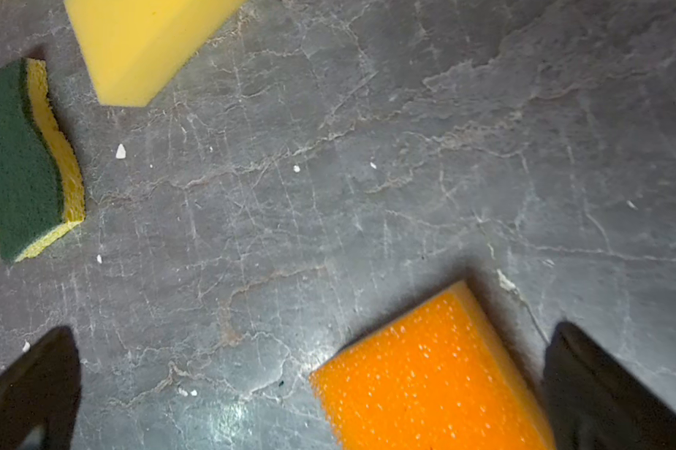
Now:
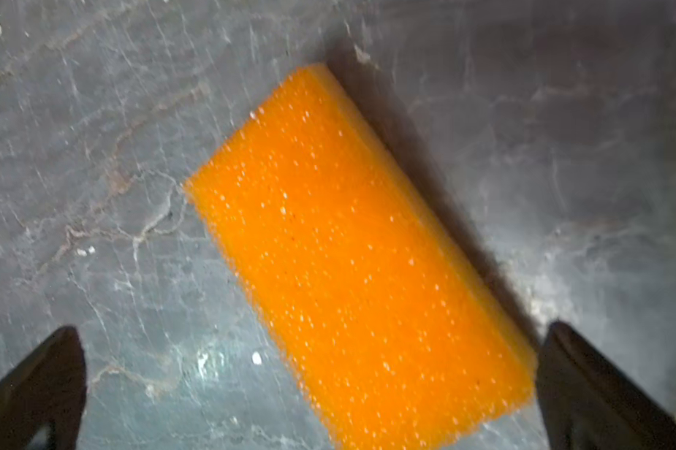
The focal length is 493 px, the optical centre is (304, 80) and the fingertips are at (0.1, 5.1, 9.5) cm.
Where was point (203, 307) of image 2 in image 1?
out of view
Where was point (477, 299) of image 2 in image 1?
out of view
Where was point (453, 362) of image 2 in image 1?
out of view
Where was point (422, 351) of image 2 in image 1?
out of view
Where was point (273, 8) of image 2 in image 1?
[411, 210]
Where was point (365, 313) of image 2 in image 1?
out of view
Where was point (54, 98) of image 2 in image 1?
[171, 234]
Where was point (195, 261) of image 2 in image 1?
[304, 437]
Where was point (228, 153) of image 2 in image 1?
[362, 360]
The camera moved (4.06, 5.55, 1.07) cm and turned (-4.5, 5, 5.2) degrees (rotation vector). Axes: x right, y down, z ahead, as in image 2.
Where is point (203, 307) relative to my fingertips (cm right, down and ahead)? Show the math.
Same point in image 1: out of view, so can't triangulate
Depth by eye ~ 21.6 cm
Right of the camera ~ -4.4 cm
Down from the camera ~ 9.3 cm
From the fingertips = (right, down, depth) - fingertips = (-4.4, 9.3, 21.6) - (0.1, 5.1, 9.5) = (-4.5, 4.2, 12.1) cm
Between the fingers? no
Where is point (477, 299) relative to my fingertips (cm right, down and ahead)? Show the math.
Same point in image 1: out of view, so can't triangulate
Depth by eye ~ 14.7 cm
Right of the camera ~ 5.2 cm
Down from the camera ~ 6.1 cm
From the fingertips = (right, down, depth) - fingertips = (5.2, 6.1, 14.7) - (0.1, 5.1, 9.5) = (5.1, 1.0, 5.2) cm
Between the fingers? no
